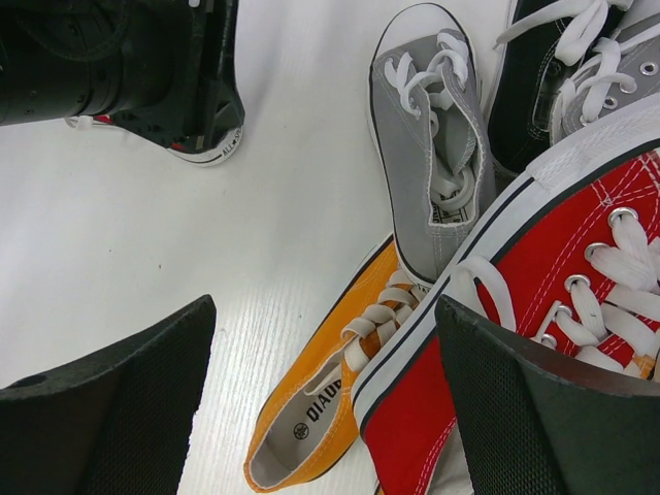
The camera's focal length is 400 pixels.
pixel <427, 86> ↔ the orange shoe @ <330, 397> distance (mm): 227
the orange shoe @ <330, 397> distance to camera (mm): 294
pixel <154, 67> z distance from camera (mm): 214
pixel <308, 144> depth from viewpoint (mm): 357
